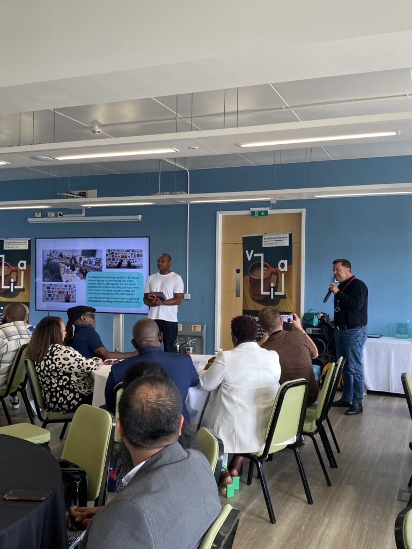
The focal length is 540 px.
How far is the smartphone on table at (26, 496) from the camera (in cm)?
181.3
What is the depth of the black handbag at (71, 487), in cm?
241.0
